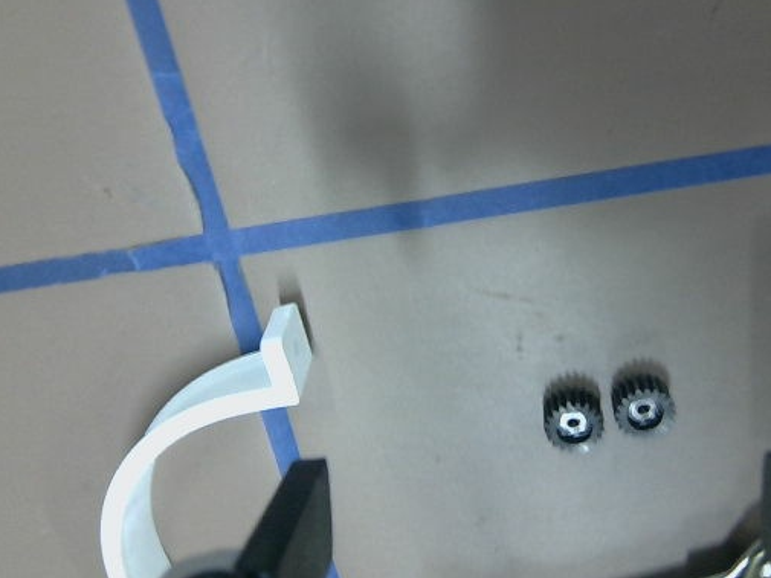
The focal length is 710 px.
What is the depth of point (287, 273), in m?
0.25
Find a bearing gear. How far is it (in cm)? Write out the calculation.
Position in the image: (643, 404)
Edges: (612, 404), (674, 404)
Size in the image = 674 - 612 = 62 px
True size ≈ 2.2 cm
Distance = focal length · true size / size in the image = 710 · 2.2 / 62 = 25.2 cm
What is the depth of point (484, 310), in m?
0.26
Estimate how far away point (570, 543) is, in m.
0.29
